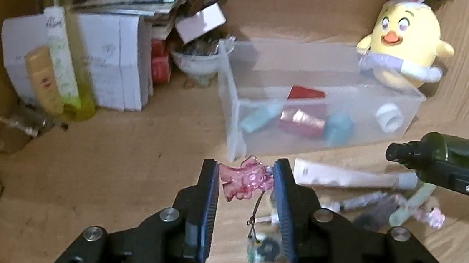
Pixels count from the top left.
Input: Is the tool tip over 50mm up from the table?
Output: Yes
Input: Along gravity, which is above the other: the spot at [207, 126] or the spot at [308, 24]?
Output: The spot at [308, 24]
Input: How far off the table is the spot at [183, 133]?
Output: Approx. 0mm
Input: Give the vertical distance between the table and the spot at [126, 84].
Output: Approx. 43mm
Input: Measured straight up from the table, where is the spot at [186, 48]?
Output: Approx. 59mm
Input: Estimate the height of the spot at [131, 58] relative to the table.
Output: Approx. 81mm
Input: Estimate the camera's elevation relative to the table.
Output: Approx. 206mm
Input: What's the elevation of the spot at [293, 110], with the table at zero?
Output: Approx. 65mm
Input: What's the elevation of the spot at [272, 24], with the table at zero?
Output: Approx. 74mm
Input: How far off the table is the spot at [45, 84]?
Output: Approx. 60mm
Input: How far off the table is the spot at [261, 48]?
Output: Approx. 69mm
